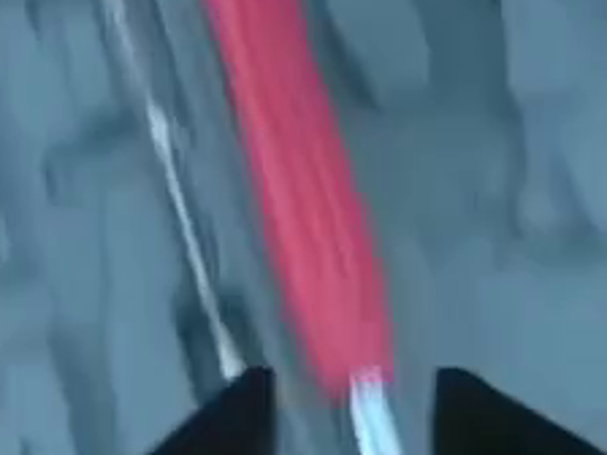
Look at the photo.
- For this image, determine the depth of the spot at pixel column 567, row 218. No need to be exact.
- 22 centimetres
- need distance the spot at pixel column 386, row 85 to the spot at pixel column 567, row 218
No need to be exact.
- 6 centimetres
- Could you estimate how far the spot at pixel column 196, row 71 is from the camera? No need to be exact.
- 22 centimetres
